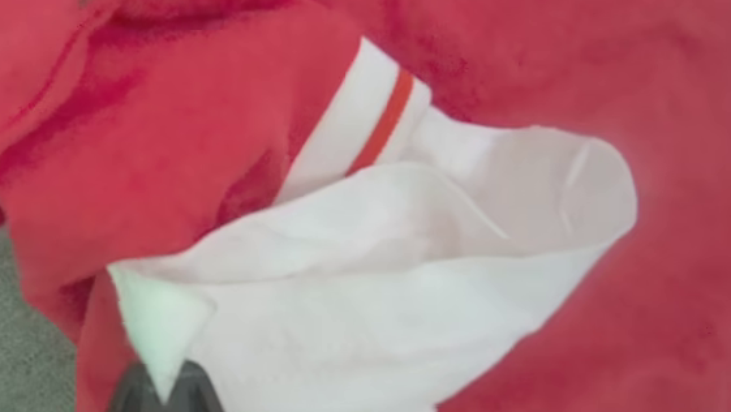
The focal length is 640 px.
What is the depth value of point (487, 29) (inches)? 7 inches or so.
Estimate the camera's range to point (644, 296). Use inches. Looks like 7 inches.
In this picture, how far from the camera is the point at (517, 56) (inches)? I'd say 7 inches.
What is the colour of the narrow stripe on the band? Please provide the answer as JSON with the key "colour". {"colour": "red"}
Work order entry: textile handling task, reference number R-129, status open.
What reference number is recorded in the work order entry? R-129
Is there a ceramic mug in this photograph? No, there is none.
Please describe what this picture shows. A piece of white fabric lies on and among soft red fabric, with a white band bearing a stripe beside it and a dark object at the lower edge.
